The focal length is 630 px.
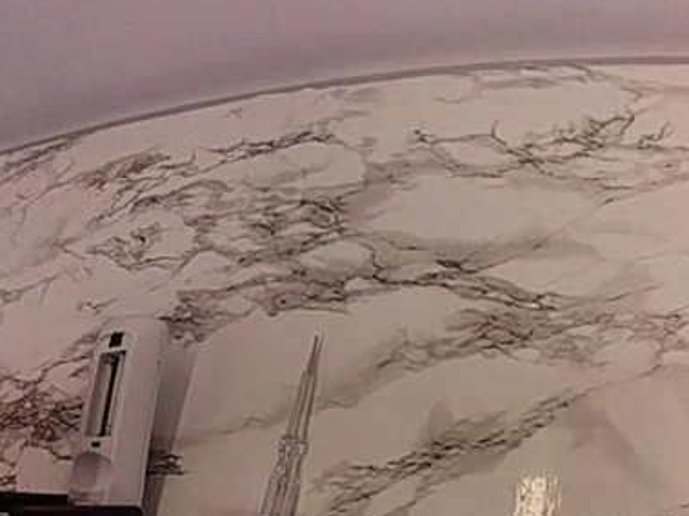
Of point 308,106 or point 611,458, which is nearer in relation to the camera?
point 611,458

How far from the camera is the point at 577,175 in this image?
1.164ft

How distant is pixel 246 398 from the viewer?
0.317 meters

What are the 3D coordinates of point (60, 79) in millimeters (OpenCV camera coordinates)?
(-289, -184, 579)

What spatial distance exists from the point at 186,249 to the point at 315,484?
197mm

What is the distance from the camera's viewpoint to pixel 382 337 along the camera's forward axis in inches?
12.52

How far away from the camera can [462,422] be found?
274mm

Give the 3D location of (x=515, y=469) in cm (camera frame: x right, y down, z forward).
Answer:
(7.3, 9.1, 25.1)

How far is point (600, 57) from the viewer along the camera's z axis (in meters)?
0.429

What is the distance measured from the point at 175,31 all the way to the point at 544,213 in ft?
1.191

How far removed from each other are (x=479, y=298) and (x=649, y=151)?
0.152 meters

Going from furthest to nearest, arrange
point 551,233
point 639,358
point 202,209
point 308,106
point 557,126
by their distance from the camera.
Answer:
point 308,106 → point 202,209 → point 557,126 → point 551,233 → point 639,358

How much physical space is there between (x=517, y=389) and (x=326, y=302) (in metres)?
0.118

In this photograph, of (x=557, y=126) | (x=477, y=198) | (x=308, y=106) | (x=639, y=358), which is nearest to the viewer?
(x=639, y=358)

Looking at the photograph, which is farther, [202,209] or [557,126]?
[202,209]

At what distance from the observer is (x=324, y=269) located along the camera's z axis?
0.361 meters

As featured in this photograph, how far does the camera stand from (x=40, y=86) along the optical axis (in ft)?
1.934

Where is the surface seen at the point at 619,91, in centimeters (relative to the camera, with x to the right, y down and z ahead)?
(18.7, -11.9, 39.7)

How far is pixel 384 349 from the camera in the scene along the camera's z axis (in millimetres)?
312

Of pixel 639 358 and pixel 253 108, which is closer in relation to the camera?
pixel 639 358

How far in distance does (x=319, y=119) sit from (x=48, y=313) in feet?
0.801

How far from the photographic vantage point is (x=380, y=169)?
1.334ft

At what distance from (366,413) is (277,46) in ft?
1.127
